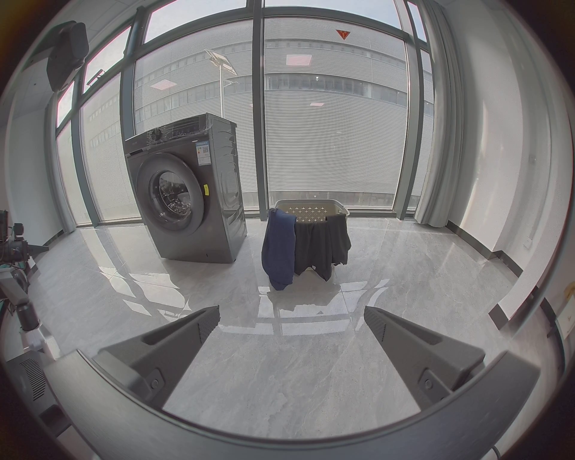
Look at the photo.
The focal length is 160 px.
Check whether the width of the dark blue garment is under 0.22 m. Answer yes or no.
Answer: Yes.
